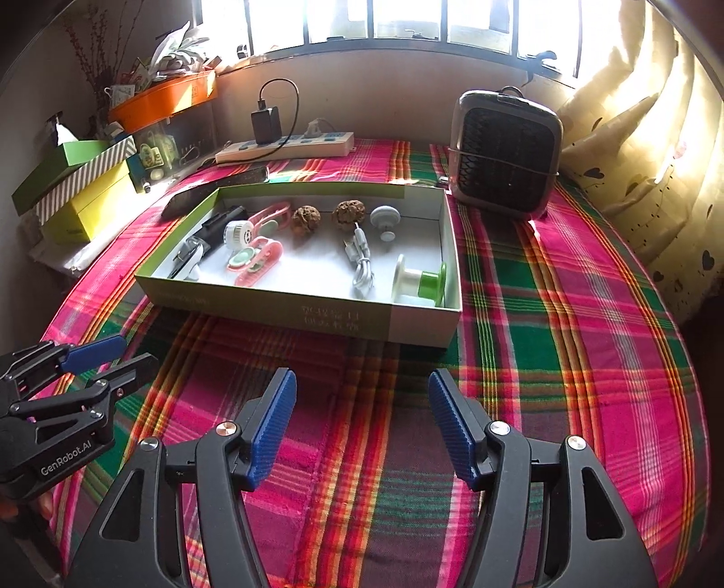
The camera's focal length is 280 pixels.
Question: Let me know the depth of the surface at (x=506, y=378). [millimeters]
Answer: approximately 147 mm

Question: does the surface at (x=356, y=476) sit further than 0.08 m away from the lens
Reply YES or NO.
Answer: YES

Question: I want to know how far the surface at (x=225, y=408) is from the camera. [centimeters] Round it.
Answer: approximately 14 cm

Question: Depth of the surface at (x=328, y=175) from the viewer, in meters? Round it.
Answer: approximately 0.35 m

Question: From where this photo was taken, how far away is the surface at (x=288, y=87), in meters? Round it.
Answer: approximately 0.45 m

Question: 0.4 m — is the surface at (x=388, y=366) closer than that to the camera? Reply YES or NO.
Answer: YES

